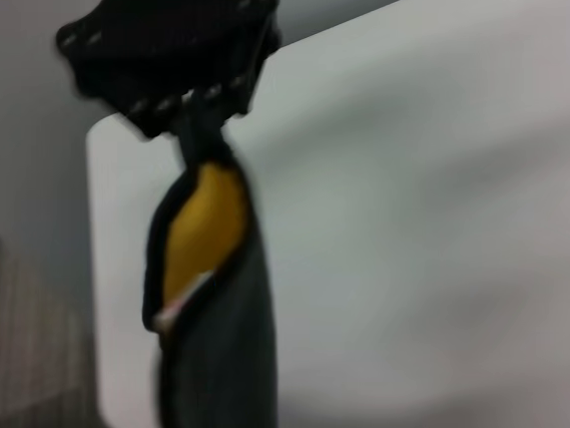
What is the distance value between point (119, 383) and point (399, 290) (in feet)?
0.730

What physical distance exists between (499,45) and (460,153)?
16.4cm

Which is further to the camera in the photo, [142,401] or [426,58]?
[426,58]

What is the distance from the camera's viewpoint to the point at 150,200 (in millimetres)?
594

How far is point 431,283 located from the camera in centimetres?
45.7

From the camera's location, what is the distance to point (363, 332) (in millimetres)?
441

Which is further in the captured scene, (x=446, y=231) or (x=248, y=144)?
(x=248, y=144)

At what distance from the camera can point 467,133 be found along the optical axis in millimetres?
555

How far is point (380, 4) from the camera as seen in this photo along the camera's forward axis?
74.9cm

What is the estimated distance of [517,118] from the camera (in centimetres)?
55.3

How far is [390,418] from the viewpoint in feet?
1.297

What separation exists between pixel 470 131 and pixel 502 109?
4.0 cm

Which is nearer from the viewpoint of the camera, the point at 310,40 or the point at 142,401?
the point at 142,401

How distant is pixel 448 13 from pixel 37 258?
64.8 cm

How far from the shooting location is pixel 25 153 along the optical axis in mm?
757

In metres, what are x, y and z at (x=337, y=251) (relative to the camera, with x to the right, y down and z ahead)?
(0.043, 0.030, 0.497)

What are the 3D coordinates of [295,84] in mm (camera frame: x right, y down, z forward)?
(11, -142, 666)
